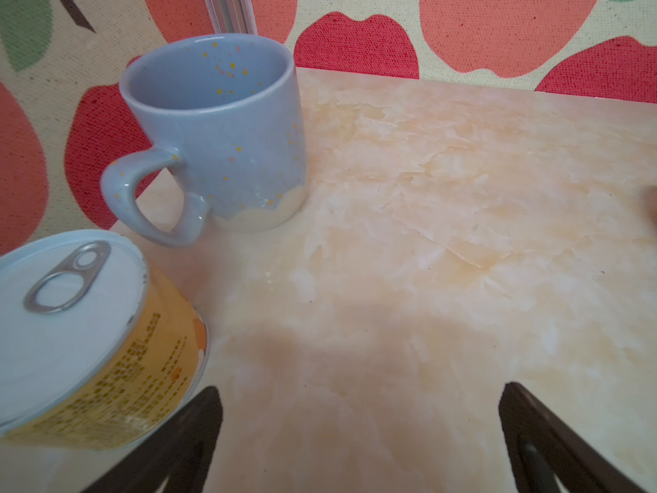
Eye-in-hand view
Along the gripper's pointing direction, would the mug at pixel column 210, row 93 lie beyond a 7 cm advance? Reply YES or NO.

YES

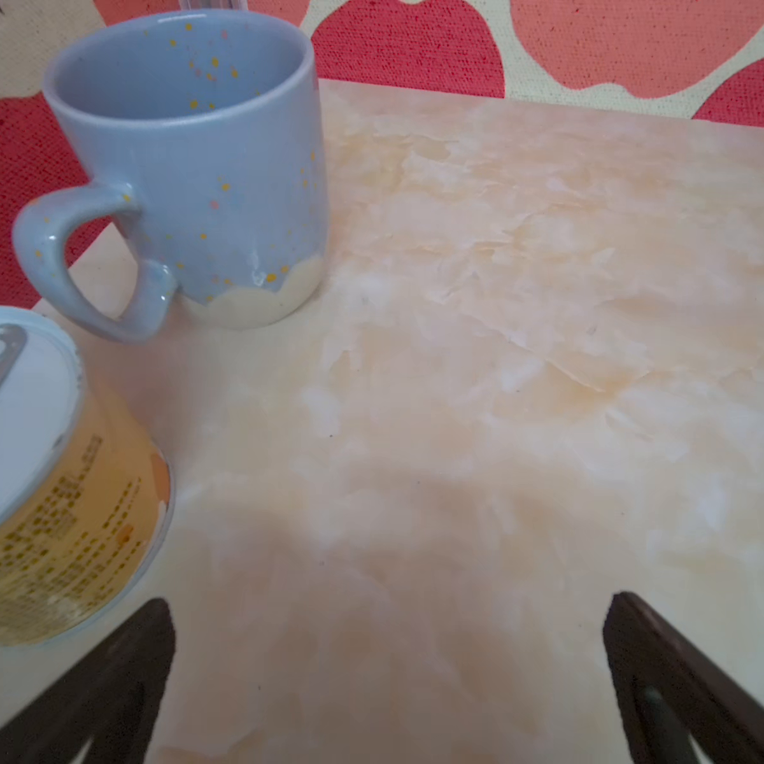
Along the gripper's pointing direction, would the blue mug lie beyond a 7 cm advance? Reply YES or NO.

YES

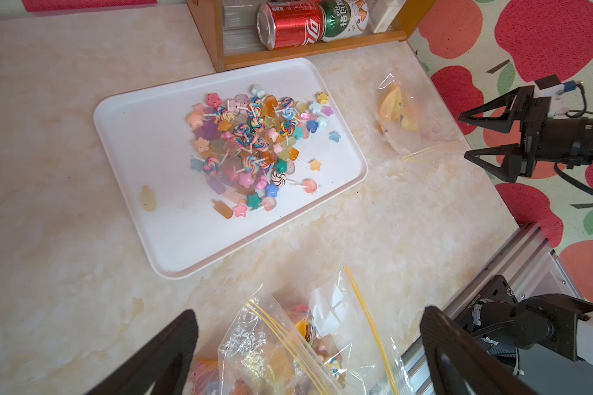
Along the gripper's pointing direction, would the white tray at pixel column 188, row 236 lie beyond a 37 cm advance? Reply YES or NO.

NO

